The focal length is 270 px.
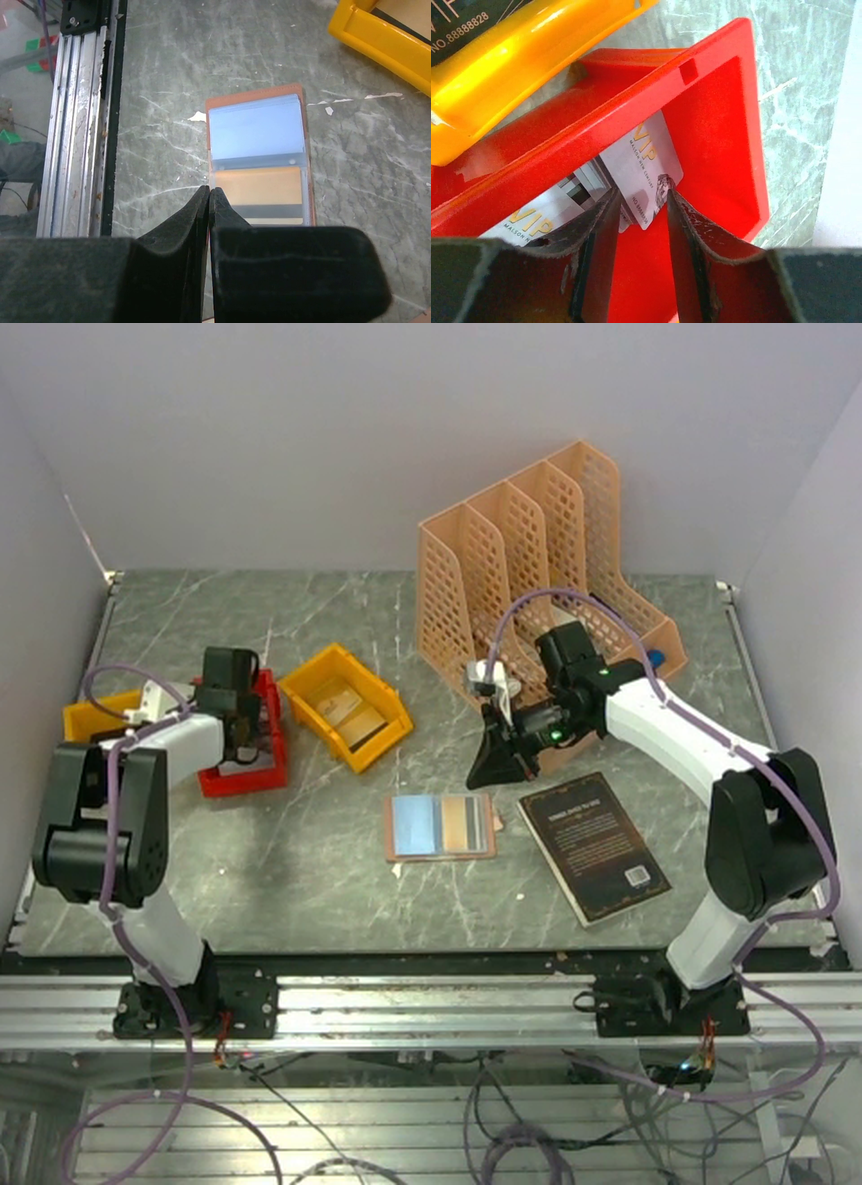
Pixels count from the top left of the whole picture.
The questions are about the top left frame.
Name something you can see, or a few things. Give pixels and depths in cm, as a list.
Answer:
- tan card (266, 192): 25.7 cm

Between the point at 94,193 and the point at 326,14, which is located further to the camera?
the point at 94,193

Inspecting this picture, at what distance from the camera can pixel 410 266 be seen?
219 millimetres

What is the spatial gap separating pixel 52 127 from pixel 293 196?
0.346 m

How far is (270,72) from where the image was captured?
28.7 centimetres

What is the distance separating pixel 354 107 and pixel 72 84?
0.372 m

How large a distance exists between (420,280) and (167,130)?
283 millimetres

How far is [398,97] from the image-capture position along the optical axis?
0.242 m

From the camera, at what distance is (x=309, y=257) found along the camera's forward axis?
1.25 inches

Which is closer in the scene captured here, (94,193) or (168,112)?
(168,112)

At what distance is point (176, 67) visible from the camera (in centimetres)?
32.9

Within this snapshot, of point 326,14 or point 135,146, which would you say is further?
point 135,146

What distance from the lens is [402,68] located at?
0.710ft

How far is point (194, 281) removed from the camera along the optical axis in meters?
0.065

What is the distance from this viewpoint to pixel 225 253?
1.27 inches

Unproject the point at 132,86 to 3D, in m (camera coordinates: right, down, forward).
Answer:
(-0.116, -0.095, 0.347)

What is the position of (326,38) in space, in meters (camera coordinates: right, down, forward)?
(0.111, -0.126, 0.273)

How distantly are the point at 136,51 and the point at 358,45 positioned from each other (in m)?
0.269
